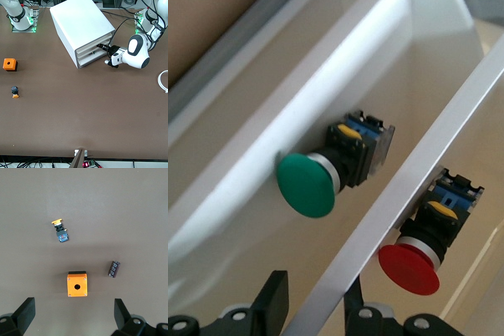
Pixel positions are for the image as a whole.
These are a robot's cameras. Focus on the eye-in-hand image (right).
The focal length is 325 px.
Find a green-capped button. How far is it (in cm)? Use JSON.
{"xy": [304, 184], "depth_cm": 17.3}
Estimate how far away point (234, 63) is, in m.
0.20
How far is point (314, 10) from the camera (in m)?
0.21
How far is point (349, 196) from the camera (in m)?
0.25
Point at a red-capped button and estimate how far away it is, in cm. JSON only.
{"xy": [409, 268], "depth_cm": 17.4}
